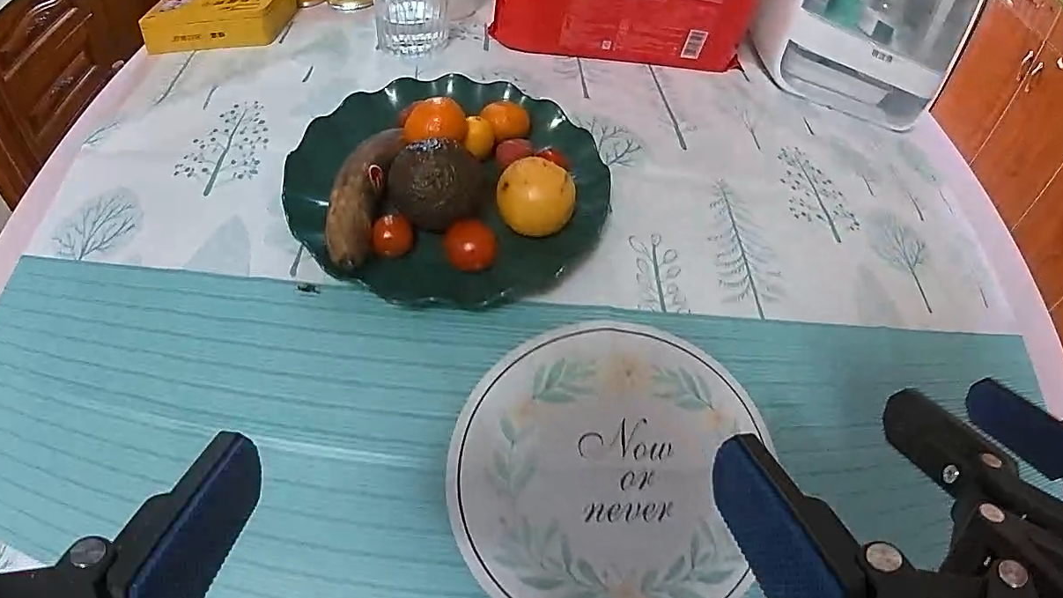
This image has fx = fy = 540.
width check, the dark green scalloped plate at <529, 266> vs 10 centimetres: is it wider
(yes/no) yes
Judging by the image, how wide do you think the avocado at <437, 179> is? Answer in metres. ~0.062 metres
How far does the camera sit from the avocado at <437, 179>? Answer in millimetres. ~341 millimetres
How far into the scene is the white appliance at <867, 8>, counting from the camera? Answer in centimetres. ~44.4 centimetres
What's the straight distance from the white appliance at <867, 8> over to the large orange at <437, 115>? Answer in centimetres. ~51.9 centimetres
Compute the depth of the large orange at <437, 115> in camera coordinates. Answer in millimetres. ~379 millimetres
